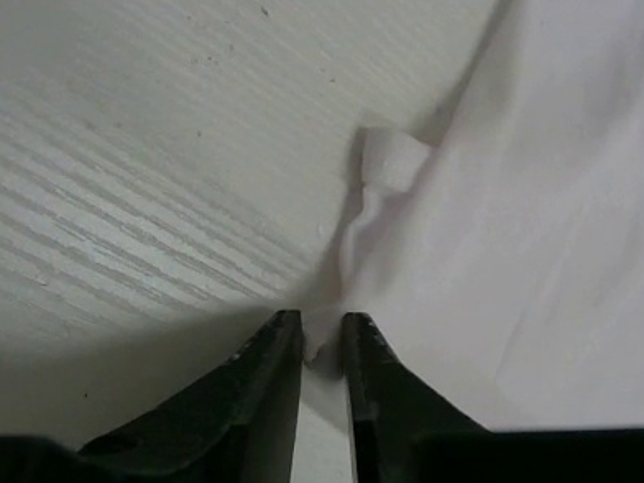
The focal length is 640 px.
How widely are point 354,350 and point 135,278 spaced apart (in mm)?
47

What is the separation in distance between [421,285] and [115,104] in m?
0.094

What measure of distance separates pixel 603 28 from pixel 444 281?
129 millimetres

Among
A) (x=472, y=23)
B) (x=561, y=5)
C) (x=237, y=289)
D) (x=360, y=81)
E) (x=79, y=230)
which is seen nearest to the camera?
(x=79, y=230)

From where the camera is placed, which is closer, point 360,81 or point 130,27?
point 130,27

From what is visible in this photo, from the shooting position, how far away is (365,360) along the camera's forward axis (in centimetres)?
10.7

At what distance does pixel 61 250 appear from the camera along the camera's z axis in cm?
12.0

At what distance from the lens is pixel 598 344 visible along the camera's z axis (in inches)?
9.77

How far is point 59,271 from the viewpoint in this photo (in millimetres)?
120

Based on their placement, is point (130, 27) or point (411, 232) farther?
point (411, 232)

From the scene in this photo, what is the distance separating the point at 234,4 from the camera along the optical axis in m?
0.141

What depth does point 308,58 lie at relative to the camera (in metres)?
0.154

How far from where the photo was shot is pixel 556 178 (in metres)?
0.222

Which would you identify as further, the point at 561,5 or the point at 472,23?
the point at 561,5

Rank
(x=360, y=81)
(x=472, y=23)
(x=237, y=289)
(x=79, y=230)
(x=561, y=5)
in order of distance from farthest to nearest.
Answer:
(x=561, y=5) → (x=472, y=23) → (x=360, y=81) → (x=237, y=289) → (x=79, y=230)

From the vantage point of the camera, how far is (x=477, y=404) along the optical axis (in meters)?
0.199

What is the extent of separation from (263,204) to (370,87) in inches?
1.78

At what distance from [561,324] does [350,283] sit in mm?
105

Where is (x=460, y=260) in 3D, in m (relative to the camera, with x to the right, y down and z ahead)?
(0.041, 0.006, 0.190)

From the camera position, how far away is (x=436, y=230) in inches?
7.12

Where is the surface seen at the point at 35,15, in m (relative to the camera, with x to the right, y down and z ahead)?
(-0.051, -0.040, 0.116)

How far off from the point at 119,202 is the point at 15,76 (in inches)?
1.13

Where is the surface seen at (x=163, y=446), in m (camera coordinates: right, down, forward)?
(-0.018, 0.023, 0.073)
